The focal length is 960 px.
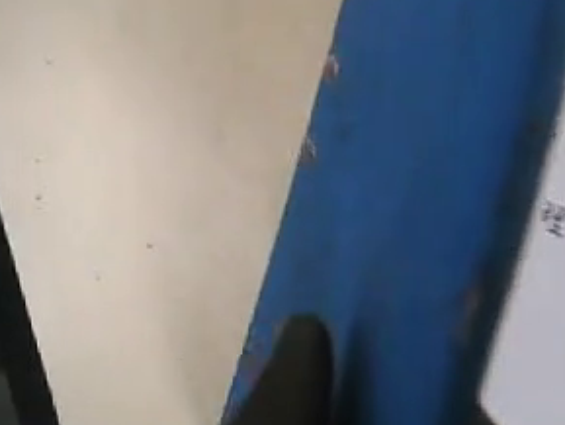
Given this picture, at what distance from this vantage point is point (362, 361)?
0.323ft

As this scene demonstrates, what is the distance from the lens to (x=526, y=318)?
0.626 feet

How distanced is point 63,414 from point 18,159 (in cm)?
9.5

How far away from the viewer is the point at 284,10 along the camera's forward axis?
0.26 m

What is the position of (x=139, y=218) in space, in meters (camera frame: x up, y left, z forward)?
(-0.002, 0.044, 0.308)

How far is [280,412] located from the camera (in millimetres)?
94

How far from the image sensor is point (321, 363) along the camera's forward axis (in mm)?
103

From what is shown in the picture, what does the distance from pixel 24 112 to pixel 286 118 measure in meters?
0.15

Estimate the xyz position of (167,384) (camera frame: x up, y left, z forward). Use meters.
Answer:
(-0.050, 0.034, 0.296)

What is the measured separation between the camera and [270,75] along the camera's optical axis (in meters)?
0.26

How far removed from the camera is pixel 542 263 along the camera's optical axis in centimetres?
18.9

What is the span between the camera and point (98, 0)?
325mm

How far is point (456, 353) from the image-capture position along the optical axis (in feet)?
0.25

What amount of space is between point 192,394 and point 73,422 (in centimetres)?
6.7

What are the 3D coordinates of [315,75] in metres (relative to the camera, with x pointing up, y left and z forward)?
(0.035, -0.008, 0.247)

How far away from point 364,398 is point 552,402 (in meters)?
0.10

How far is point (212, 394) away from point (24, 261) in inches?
4.64

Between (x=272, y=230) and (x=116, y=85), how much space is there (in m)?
0.09
